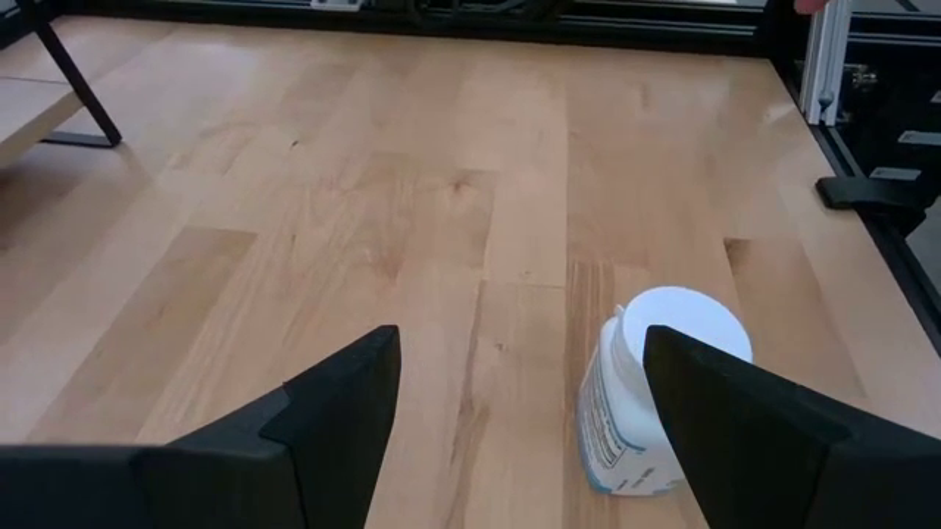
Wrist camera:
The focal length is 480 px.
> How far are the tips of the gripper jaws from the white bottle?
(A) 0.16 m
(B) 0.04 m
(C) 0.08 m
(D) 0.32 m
(C)
